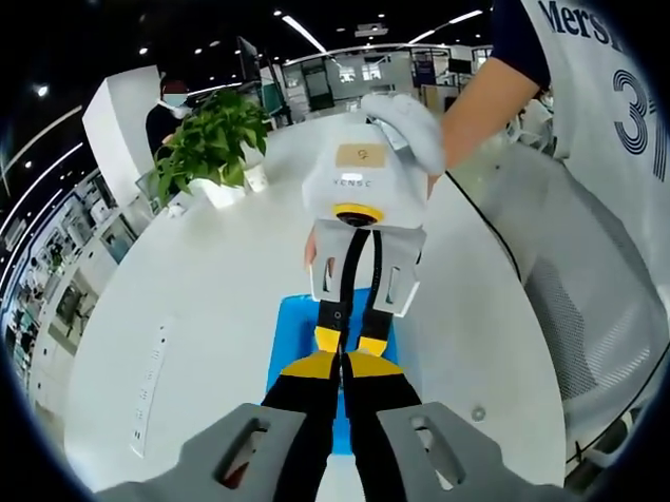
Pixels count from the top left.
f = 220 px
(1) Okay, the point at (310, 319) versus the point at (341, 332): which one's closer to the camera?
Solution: point at (341, 332)
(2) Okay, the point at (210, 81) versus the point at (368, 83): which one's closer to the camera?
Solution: point at (210, 81)
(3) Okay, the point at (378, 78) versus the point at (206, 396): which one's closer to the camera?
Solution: point at (206, 396)
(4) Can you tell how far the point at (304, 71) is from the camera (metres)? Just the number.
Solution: 4.33
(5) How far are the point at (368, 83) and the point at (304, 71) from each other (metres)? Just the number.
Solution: 1.69
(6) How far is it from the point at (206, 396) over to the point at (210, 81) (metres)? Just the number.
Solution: 5.87
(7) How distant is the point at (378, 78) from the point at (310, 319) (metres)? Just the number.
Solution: 6.17
